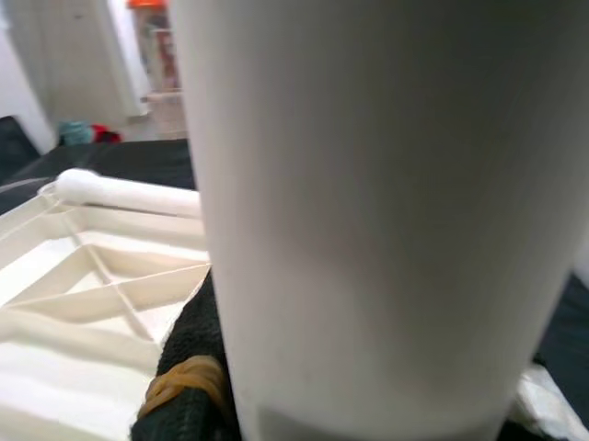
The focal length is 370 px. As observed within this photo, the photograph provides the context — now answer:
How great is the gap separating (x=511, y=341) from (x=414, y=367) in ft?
0.055

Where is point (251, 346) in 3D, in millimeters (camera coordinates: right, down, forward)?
(-8, 22, 66)

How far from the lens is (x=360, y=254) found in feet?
0.172

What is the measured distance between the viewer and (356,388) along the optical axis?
63mm

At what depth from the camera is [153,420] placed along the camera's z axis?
62 millimetres

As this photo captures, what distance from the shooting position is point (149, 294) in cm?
29.8

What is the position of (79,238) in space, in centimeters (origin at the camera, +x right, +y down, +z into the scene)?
(-22.6, 1.6, 38.4)

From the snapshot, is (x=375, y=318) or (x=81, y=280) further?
(x=81, y=280)

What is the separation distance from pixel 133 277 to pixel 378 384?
317mm

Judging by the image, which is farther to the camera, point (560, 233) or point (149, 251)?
point (149, 251)

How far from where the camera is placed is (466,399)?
0.064 m

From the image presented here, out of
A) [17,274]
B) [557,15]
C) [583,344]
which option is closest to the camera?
[557,15]

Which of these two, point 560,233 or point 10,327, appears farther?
point 10,327

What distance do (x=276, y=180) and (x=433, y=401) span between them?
0.154 ft

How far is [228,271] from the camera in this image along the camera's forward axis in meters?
0.062

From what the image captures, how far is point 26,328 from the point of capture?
276 mm

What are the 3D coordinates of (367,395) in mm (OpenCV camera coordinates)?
(13, 30, 64)

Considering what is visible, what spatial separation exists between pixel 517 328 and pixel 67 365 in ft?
0.937

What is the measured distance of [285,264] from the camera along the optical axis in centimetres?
5.6

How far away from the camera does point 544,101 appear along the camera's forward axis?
4.3cm

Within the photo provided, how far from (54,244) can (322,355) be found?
42.3cm

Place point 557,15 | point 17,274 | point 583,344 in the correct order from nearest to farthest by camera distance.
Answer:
point 557,15 < point 583,344 < point 17,274

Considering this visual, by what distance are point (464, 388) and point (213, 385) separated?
0.147 feet
